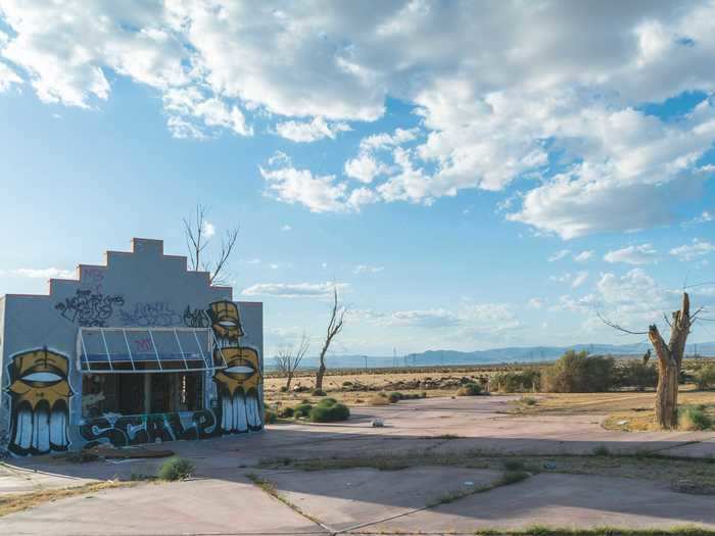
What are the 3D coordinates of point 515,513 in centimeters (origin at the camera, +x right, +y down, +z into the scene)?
(224, 348, 967)

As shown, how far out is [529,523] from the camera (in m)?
9.03

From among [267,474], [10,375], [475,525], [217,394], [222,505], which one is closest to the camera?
[475,525]

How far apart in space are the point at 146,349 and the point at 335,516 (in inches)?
551

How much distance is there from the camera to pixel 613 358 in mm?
45969

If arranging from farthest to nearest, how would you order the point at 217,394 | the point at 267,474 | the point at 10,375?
the point at 217,394 → the point at 10,375 → the point at 267,474

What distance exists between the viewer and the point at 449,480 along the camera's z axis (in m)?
12.3

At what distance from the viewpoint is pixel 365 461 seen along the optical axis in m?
15.3

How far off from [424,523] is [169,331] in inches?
609

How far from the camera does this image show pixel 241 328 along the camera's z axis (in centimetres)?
2477

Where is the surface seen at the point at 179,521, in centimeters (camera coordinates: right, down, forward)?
(-261, 371, 998)

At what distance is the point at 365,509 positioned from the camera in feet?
34.0

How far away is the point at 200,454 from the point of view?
19.0 m

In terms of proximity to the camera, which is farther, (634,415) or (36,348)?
(634,415)

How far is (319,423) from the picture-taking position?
28.4 m

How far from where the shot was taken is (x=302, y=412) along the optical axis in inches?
1235

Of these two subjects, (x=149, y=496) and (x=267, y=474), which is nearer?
(x=149, y=496)

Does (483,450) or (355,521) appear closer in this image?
(355,521)

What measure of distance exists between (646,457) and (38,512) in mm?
11794

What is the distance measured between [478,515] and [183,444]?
14.3 m

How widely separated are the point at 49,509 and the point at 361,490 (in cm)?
514

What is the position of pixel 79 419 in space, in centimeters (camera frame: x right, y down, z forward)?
(-850, 462, 2081)

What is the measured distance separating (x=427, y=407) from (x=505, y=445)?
55.4 feet
